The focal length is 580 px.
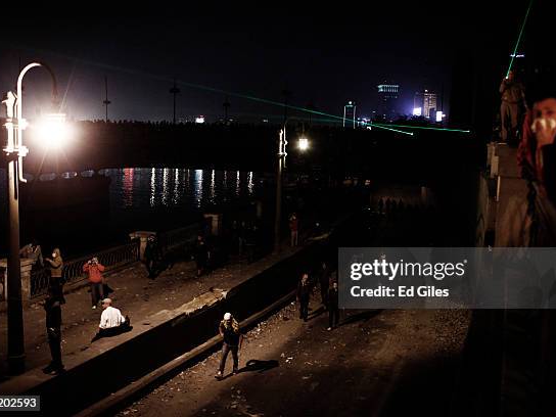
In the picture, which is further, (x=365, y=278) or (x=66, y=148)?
(x=66, y=148)

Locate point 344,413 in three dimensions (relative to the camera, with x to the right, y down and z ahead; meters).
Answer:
(1.47, 4.51, 12.68)

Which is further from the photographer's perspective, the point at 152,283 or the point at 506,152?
the point at 152,283

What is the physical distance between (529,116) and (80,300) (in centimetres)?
1433

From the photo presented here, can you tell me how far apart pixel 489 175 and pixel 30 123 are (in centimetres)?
1346

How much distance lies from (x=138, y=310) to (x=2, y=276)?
3.95 metres

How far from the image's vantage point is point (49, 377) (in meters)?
10.7

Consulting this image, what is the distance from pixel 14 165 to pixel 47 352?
510 cm

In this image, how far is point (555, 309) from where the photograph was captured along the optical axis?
806 cm

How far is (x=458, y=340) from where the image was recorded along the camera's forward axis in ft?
55.0

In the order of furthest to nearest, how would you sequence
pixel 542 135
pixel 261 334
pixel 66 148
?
pixel 66 148, pixel 261 334, pixel 542 135

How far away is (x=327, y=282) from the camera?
20.0 meters

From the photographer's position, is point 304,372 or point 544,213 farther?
point 304,372

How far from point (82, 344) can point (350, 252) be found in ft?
62.7

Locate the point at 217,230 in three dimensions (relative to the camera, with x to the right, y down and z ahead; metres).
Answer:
(-2.95, 1.07, 27.93)

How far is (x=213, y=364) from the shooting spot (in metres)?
15.5

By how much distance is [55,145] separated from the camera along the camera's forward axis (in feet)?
36.6

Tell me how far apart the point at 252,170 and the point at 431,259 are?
47.8 m

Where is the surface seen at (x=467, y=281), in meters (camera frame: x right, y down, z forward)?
(7.28, 2.81, 22.06)

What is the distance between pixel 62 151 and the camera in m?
68.1

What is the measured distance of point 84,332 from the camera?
49.9 ft

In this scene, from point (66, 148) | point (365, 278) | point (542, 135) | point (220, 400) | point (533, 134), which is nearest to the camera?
point (542, 135)

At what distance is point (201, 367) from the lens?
1530 cm
